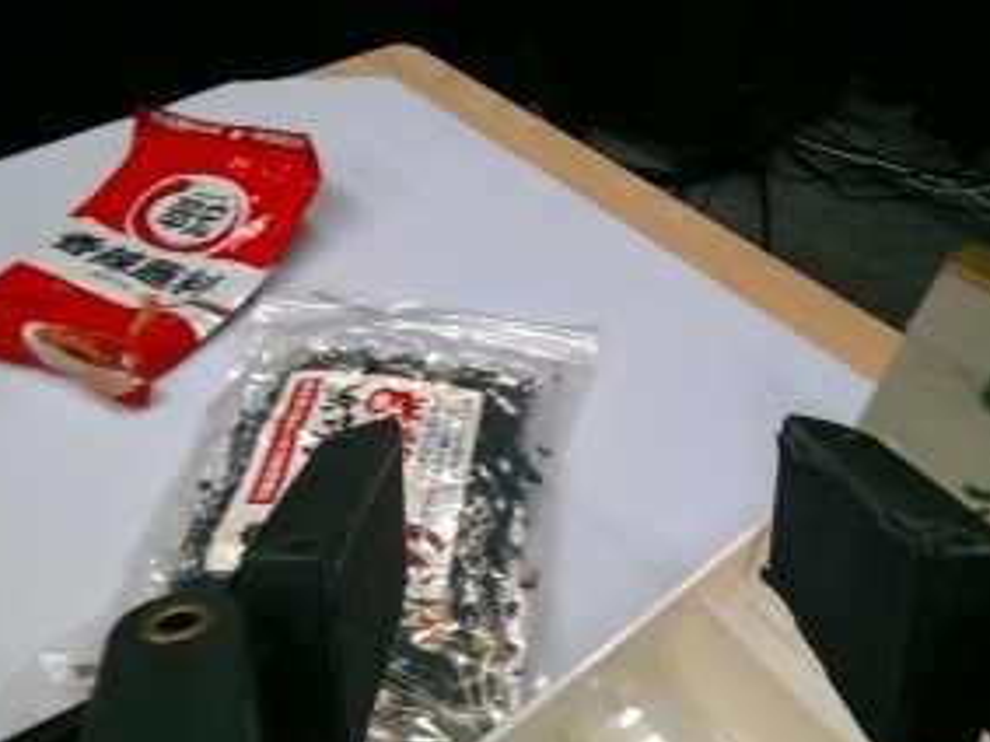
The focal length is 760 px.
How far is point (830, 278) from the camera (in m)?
1.566
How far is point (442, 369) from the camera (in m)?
0.400
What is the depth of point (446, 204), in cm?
52.0
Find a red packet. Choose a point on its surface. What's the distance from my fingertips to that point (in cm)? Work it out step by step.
Where the fingertips would meet: pixel (587, 464), depth ≈ 11.2 cm
Red packet: pixel (103, 306), depth ≈ 42.3 cm
Forward = object depth - fingertip depth = 42.3 - 11.2 = 31.1 cm
Right of the fingertips ≈ -24.6 cm
Down from the fingertips ≈ -7.0 cm
Distance = sqrt(forward^2 + right^2 + down^2) = sqrt(31.1^2 + (-24.6)^2 + (-7.0)^2) = 40.3 cm
